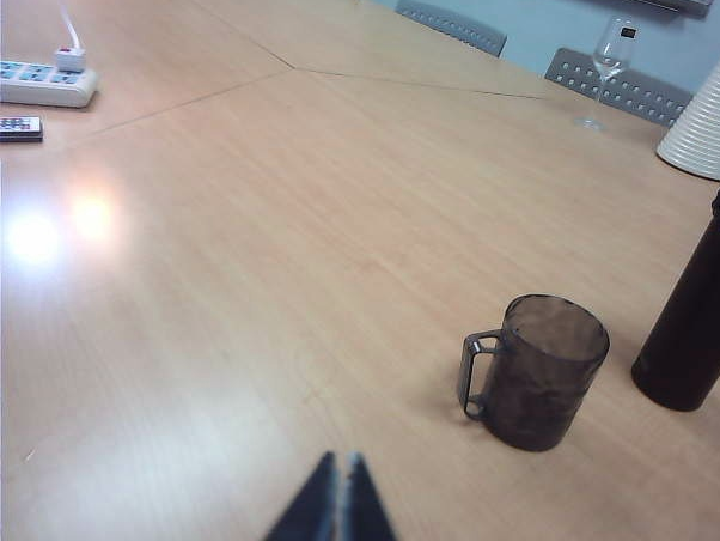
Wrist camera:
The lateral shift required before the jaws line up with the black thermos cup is 266 millimetres to the right.
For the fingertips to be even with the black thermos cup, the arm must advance 224 millimetres.
